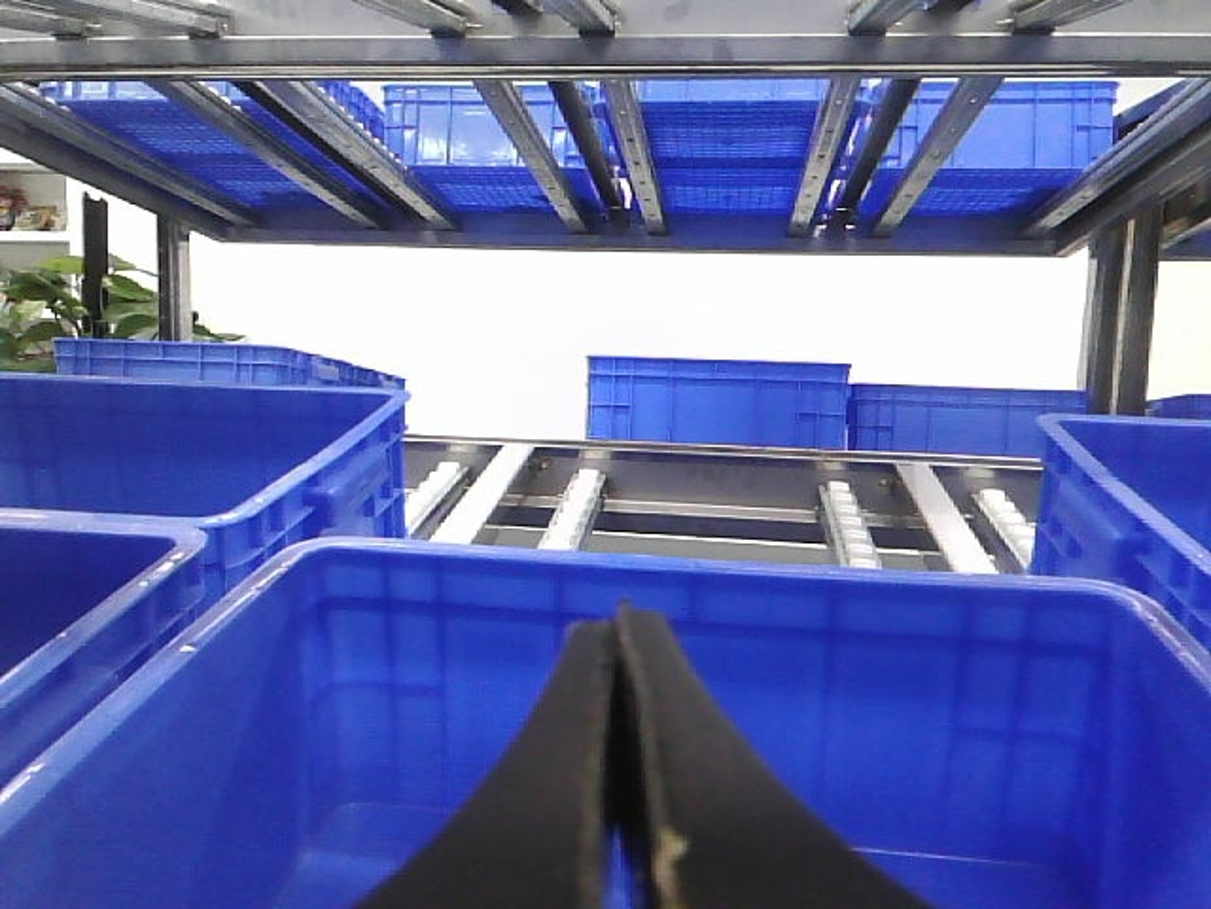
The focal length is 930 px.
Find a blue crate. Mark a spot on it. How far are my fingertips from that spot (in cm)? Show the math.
Where the fingertips would meet: at (623, 689), depth ≈ 11.7 cm
Blue crate: at (729, 402), depth ≈ 158.7 cm
Ahead = object depth - fingertip depth = 158.7 - 11.7 = 147.0 cm
Right of the fingertips ≈ 21.9 cm
Down from the fingertips ≈ -8.4 cm
Distance = √(ahead² + right² + down²) = √(147.0² + 21.9² + (-8.4)²) = 148.9 cm
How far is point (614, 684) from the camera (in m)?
0.095
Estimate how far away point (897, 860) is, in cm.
49.8
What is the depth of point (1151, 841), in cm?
40.9
